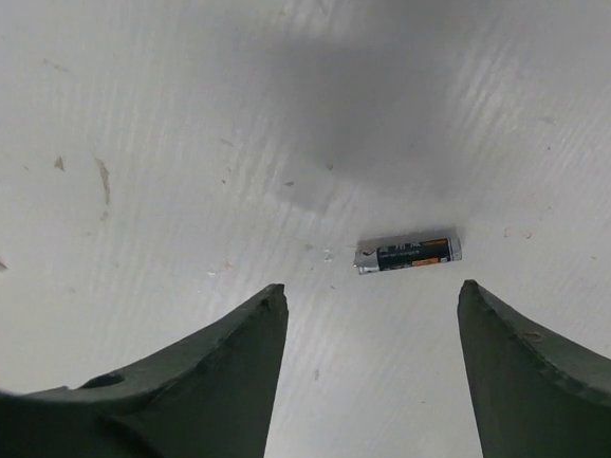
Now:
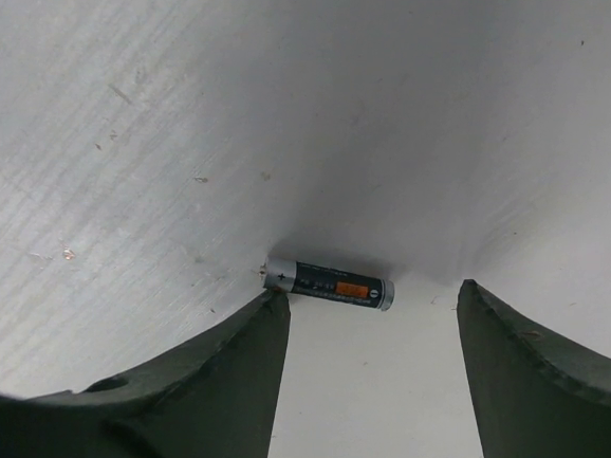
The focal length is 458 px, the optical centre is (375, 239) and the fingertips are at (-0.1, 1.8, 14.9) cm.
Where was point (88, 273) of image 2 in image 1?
[244, 276]
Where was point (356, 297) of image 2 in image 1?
[431, 263]
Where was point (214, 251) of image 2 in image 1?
[316, 237]
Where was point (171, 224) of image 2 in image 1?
[282, 224]
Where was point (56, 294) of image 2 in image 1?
[230, 297]
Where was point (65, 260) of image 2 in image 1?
[228, 270]
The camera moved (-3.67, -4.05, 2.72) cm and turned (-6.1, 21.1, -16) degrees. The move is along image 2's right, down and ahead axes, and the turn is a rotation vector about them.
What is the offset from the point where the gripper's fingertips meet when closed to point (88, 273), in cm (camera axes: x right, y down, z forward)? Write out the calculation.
In image 1: (244, 276)
Lens distortion: small
Corrected for the turn = (244, 276) rotated by (6.1, -21.1, 16) degrees = (32, 157)
Disparity in y = 157 - 273 = -116 px
Pixels from centre = 157 - 239 = -82 px
Depth = (focal length · move down - pixels from centre · move ahead) / disparity = (458 · (-4.05) - (-82) · 2.72) / (-116) = (-1854.9 - (-223.04)) / (-116) = -1631.86 / (-116) = 14.1 cm
Right of the camera = (x - centre x) · depth / focal length = (88 - 375) · 14.1 / 458 = -8.8 cm
Down from the camera = (y - centre y) · depth / focal length = (273 - 239) · 14.1 / 458 = 1.0 cm
Offset = (right, down, depth) - fingertips = (-8.8, 1.0, 14.1) - (-0.1, 1.8, 14.9) = (-8.7, -0.8, -0.8) cm
Between the fingers? no
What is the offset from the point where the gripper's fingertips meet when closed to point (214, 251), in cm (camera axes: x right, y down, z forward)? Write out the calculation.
In image 1: (316, 237)
Lens distortion: small
Corrected for the turn = (316, 237) rotated by (6.1, -21.1, 16) degrees = (139, 140)
Disparity in y = 140 - 251 = -111 px
Pixels from centre = 140 - 239 = -99 px
Depth = (focal length · move down - pixels from centre · move ahead) / disparity = (458 · (-4.05) - (-99) · 2.72) / (-111) = (-1854.9 - (-269.28)) / (-111) = -1585.62 / (-111) = 14.3 cm
Right of the camera = (x - centre x) · depth / focal length = (214 - 375) · 14.3 / 458 = -5.0 cm
Down from the camera = (y - centre y) · depth / focal length = (251 - 239) · 14.3 / 458 = 0.4 cm
Offset = (right, down, depth) - fingertips = (-5.0, 0.4, 14.3) - (-0.1, 1.8, 14.9) = (-4.9, -1.4, -0.6) cm
Between the fingers? maybe
